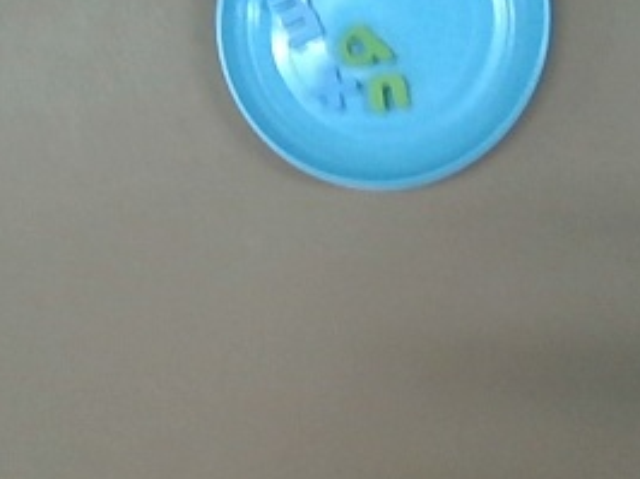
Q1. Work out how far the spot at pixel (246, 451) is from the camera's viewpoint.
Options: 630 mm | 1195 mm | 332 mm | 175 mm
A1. 630 mm

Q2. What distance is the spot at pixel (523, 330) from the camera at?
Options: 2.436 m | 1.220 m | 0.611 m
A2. 0.611 m

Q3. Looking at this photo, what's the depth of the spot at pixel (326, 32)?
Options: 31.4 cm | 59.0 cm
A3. 59.0 cm

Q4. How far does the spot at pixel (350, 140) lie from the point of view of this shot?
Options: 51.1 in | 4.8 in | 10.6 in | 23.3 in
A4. 23.3 in

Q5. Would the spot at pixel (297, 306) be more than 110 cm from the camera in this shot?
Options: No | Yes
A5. No

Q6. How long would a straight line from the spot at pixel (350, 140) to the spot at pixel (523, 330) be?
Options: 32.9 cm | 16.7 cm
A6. 16.7 cm

